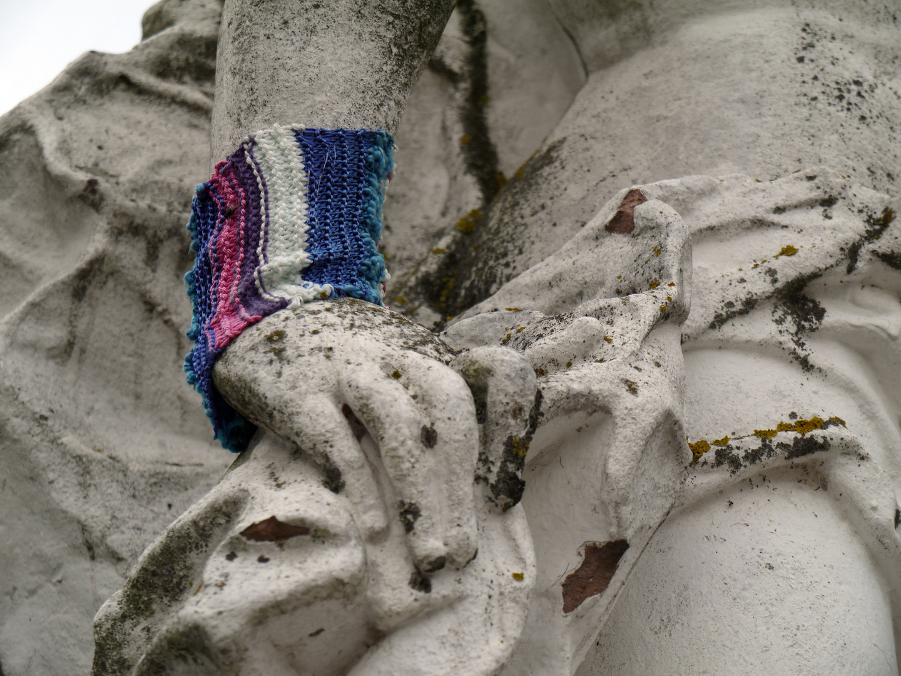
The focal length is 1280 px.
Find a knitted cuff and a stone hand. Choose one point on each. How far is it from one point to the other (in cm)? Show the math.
Knitted cuff: pixel (282, 241), depth ≈ 75.8 cm
Stone hand: pixel (368, 415), depth ≈ 66.4 cm
Offset across the image ≈ 11.3 cm
Depth offset = 75.8 − 66.4 = 9.4 cm
Distance = √(offset across the image² + depth offset²) = √(11.3² + 9.4²) = 14.7 cm
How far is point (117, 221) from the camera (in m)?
1.024
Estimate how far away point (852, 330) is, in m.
0.874
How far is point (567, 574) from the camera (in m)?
0.710
